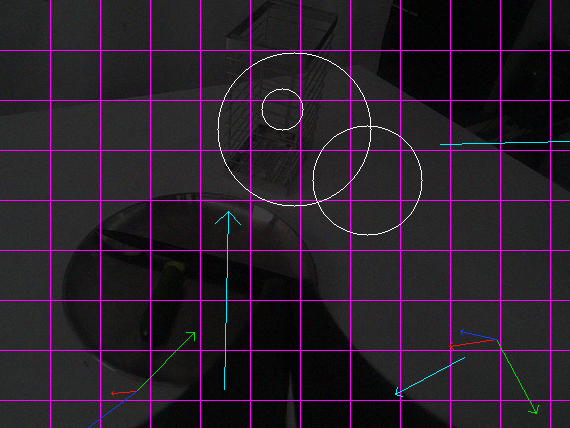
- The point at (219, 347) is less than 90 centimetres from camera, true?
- yes
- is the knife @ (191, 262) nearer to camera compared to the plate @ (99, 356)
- no
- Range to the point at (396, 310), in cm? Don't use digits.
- forty-nine centimetres
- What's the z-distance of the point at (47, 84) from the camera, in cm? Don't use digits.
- seventy-four centimetres
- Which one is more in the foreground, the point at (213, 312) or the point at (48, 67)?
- the point at (213, 312)
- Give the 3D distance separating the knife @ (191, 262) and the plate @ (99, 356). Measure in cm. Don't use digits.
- thirteen centimetres
